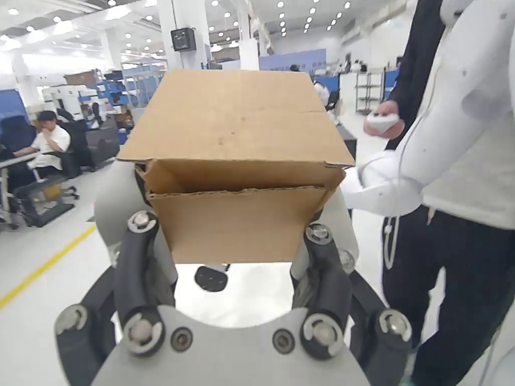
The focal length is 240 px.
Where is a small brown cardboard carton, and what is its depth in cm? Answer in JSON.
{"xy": [239, 155], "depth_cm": 8.4}
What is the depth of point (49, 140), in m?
2.915
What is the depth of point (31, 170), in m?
2.715
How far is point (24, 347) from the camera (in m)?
1.223
